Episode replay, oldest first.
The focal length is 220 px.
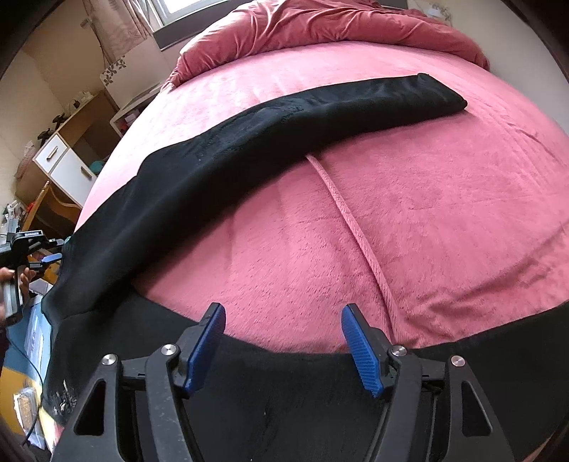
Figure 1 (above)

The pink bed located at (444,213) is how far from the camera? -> 15.4 cm
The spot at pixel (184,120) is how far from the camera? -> 37.2 cm
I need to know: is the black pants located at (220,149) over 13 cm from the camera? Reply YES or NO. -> YES
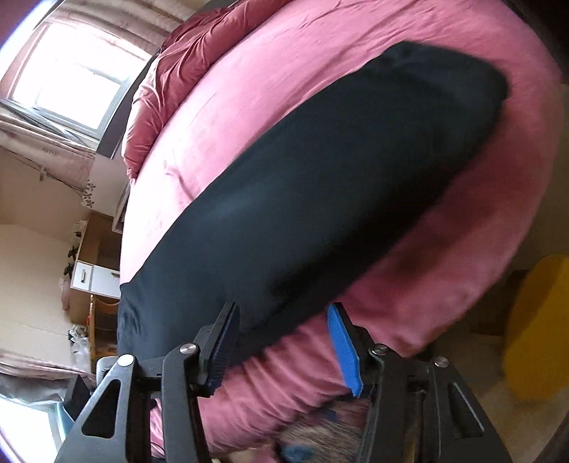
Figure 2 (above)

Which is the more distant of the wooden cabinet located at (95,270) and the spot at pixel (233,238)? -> the wooden cabinet located at (95,270)
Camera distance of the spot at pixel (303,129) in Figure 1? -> 19.9 cm
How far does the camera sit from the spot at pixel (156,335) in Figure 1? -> 14.3 cm
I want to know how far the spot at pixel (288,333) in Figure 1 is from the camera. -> 13.8 cm
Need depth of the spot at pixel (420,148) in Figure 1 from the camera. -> 19.6 cm
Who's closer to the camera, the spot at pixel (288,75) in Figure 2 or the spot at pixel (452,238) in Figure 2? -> the spot at pixel (452,238) in Figure 2
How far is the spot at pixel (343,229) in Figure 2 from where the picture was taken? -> 12.9 cm
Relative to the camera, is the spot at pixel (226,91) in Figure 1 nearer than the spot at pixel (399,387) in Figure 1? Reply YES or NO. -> NO
